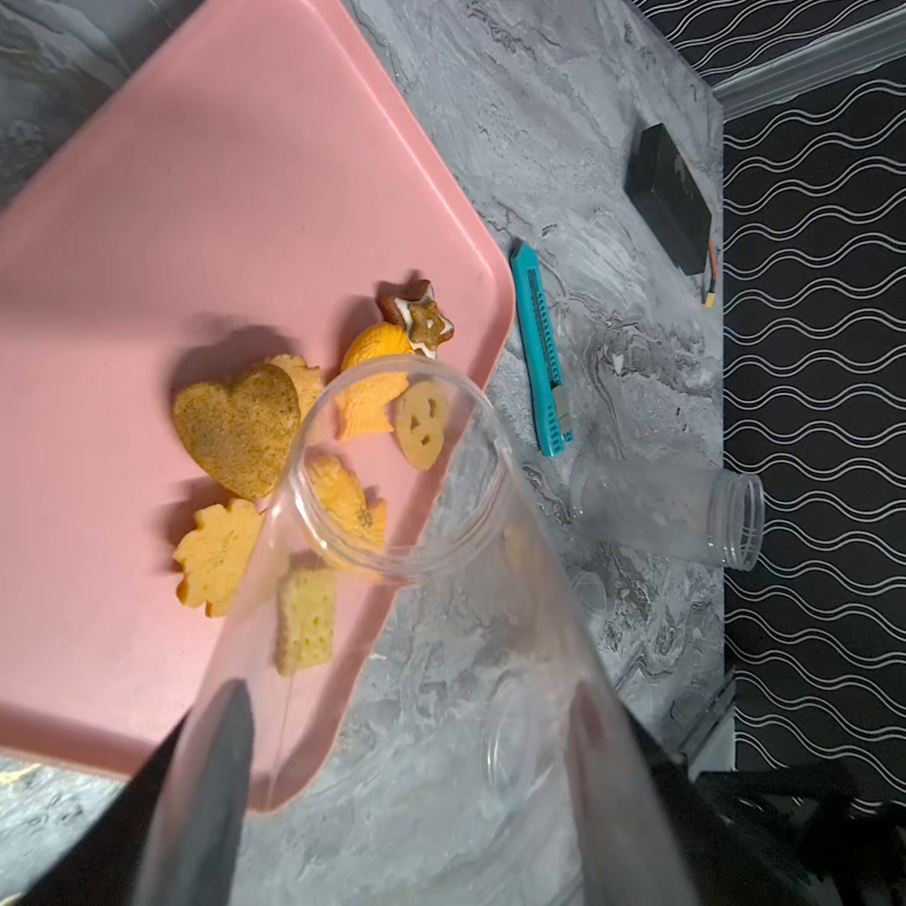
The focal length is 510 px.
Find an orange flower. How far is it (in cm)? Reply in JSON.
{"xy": [221, 558], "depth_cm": 20.6}
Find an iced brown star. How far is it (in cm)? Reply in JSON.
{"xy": [421, 317], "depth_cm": 27.2}
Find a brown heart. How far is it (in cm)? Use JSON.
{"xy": [239, 439], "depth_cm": 20.3}
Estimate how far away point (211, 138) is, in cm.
21.2
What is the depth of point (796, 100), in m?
0.646
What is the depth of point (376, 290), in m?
0.272
